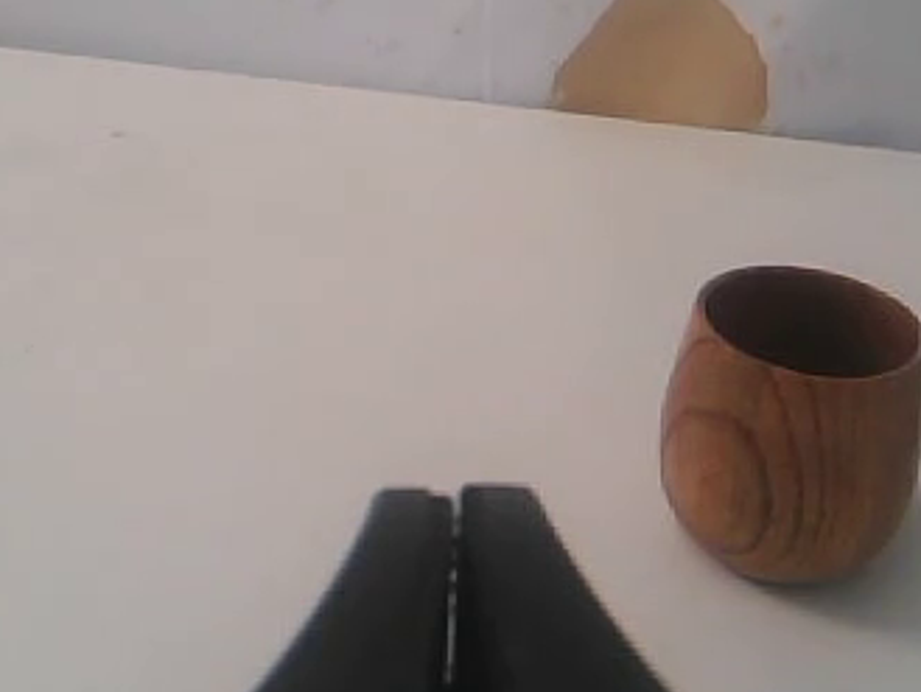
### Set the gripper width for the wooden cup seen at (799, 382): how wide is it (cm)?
5.9 centimeters

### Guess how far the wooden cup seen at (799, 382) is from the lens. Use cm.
30.4 centimeters

